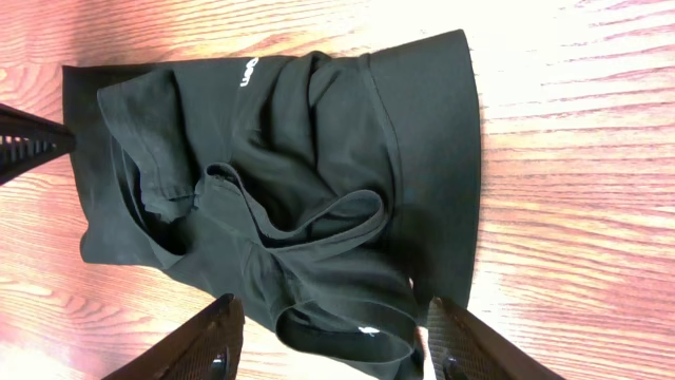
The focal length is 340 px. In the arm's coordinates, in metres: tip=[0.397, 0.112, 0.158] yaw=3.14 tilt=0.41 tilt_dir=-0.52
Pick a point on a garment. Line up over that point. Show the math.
Garment: pixel (277, 170)
Spot straight below the gripper: (414, 191)
Gap right in the picture ≈ -0.087 m
Gap up in the picture ≈ 0.014 m
Picture right, in the arm's axes = (cos(yaw), sin(yaw)) = (cos(3.14), sin(3.14)) = (-1.000, 0.002)
Picture up, in the arm's axes = (-sin(yaw), cos(yaw)) = (-0.002, -1.000)
Move = gap right × picture right + gap up × picture up = -0.087 × (-1.000, 0.002) + 0.014 × (-0.002, -1.000) = (0.087, -0.014) m
Target = tip + move = (0.397, 0.112) + (0.087, -0.014) = (0.484, 0.098) m
Distance to move = √(0.087² + (-0.014)²) = 0.088 m
Lined up before moving (within 0.02 m)? 0.088 ≥ 0.02, so no
